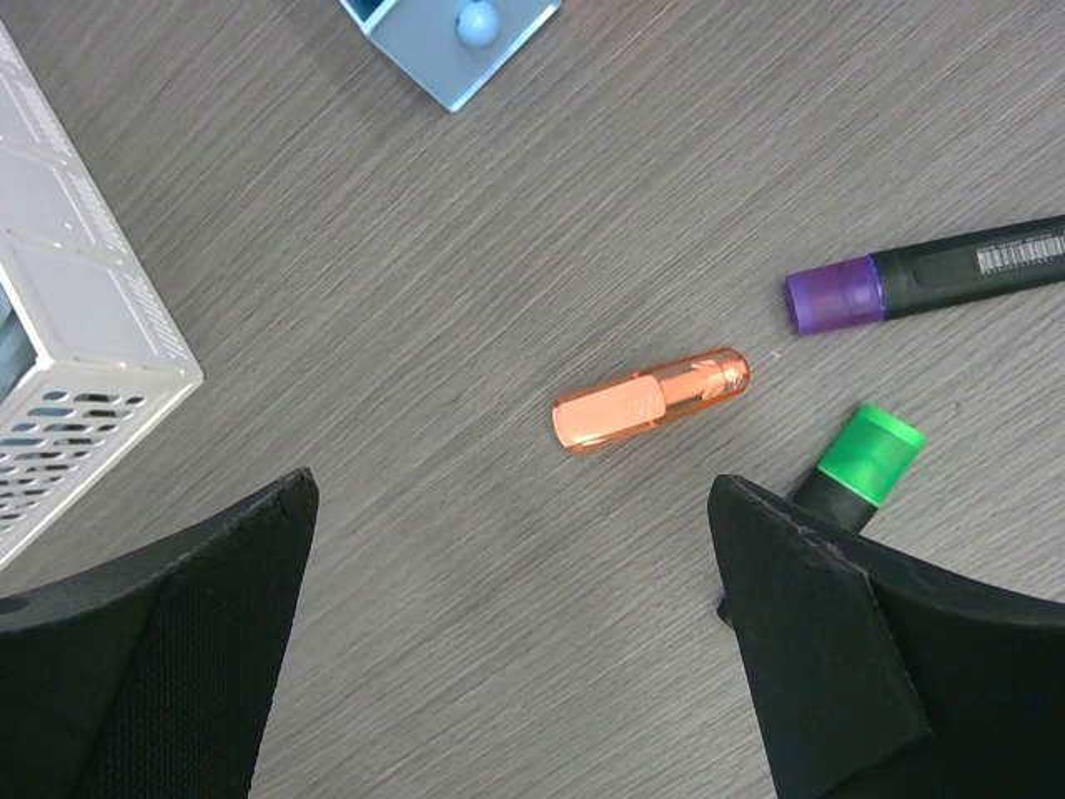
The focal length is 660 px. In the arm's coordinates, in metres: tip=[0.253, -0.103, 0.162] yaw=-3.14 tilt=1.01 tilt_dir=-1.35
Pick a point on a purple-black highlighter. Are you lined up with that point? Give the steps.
Purple-black highlighter: at (970, 267)
Spot straight below the gripper: (630, 474)
Offset right in the image ≈ 0.131 m
Offset up in the image ≈ 0.079 m
Image right, in the arm's axes = (cos(yaw), sin(yaw)) = (cos(-3.14), sin(-3.14)) = (-1.000, -0.002)
Image up, in the arm's axes = (-sin(yaw), cos(yaw)) = (0.002, -1.000)
Move = offset right × image right + offset up × image up = 0.131 × (-1.000, -0.002) + 0.079 × (0.002, -1.000) = (-0.131, -0.079) m
Goal = tip + move = (0.253, -0.103) + (-0.131, -0.079) = (0.122, -0.182) m
Length of the move = √((-0.131)² + (-0.079)²) = 0.153 m
Lined up (within 0.02 m)? 0.153 ≥ 0.02, so no
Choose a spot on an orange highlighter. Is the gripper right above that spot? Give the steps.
Orange highlighter: at (611, 411)
Spot straight below the gripper: (630, 474)
Offset right in the image ≈ -0.006 m
Offset up in the image ≈ 0.027 m
Image right, in the arm's axes = (cos(yaw), sin(yaw)) = (cos(-3.14), sin(-3.14)) = (-1.000, -0.002)
Image up, in the arm's axes = (-sin(yaw), cos(yaw)) = (0.002, -1.000)
Move = offset right × image right + offset up × image up = -0.006 × (-1.000, -0.002) + 0.027 × (0.002, -1.000) = (0.006, -0.027) m
Goal = tip + move = (0.253, -0.103) + (0.006, -0.027) = (0.259, -0.130) m
Length of the move = √(0.006² + (-0.027)²) = 0.028 m
Lined up (within 0.02 m)? 0.028 ≥ 0.02, so no
